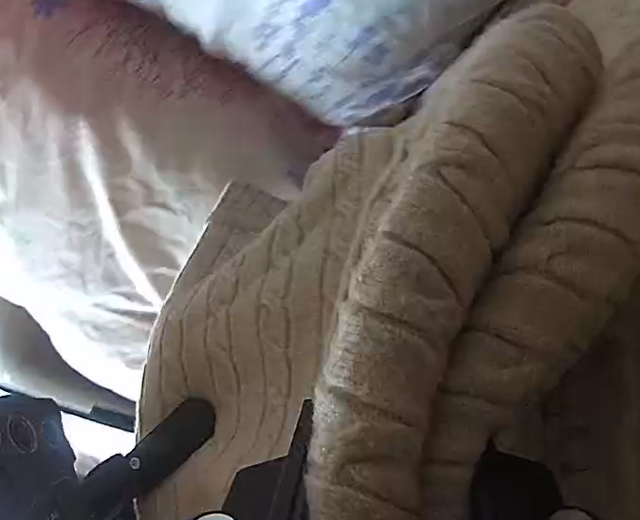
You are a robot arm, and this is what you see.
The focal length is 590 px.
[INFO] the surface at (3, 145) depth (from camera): 37 cm
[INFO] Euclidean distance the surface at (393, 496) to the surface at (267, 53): 26 cm
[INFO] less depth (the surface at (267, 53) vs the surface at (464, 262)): the surface at (464, 262)
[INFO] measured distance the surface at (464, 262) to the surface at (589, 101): 4 cm
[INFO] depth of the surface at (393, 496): 8 cm
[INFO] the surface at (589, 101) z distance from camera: 9 cm
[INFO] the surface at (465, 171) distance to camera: 9 cm
